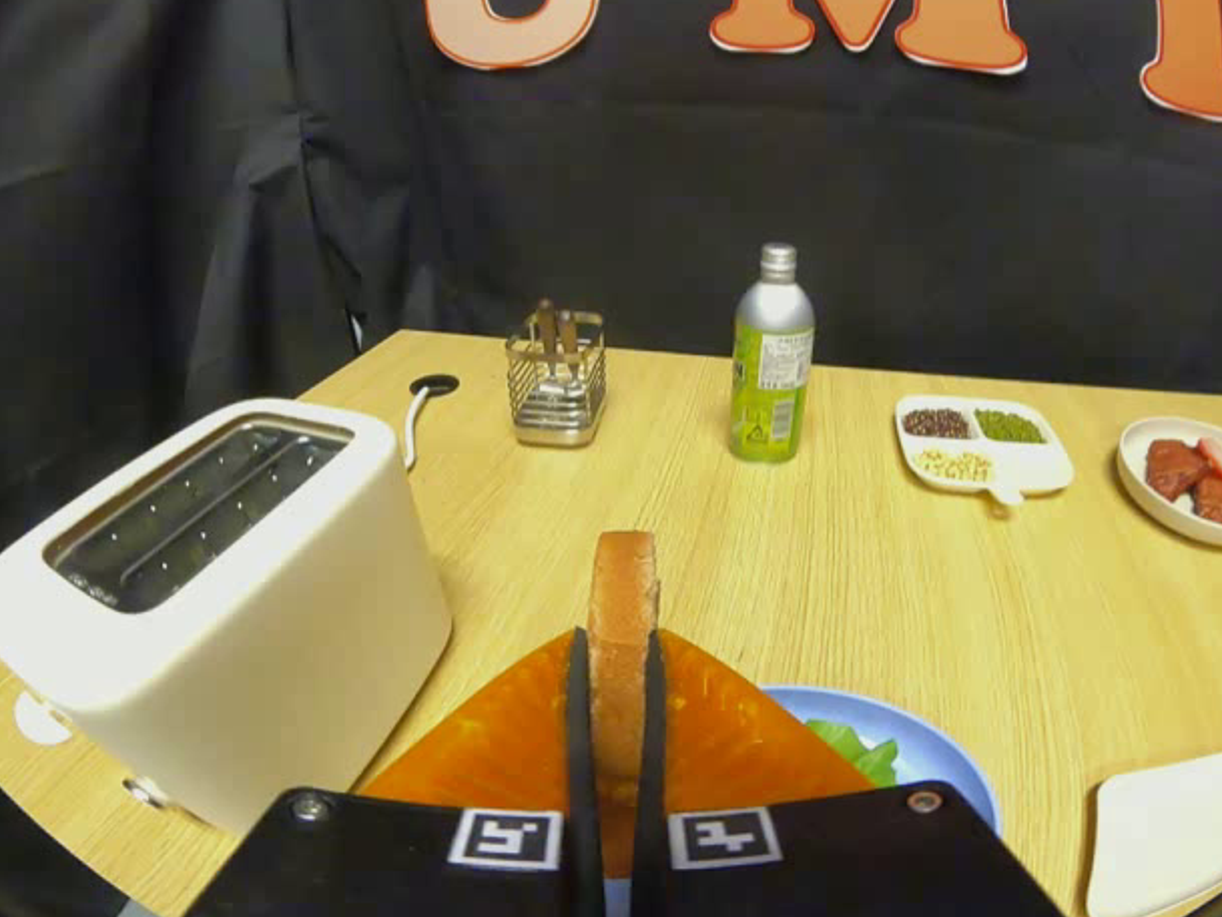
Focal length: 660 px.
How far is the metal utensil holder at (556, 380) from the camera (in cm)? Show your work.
True size ~ 9.1 cm
Opposite edges: (508, 374), (606, 374)
Apparent size = 606 - 508 = 98 px
Distance from the camera = focal length * true size / apparent size = 660 * 9.1 / 98 = 61.3 cm
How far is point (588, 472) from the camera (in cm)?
55.1
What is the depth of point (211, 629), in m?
0.168
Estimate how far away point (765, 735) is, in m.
0.093
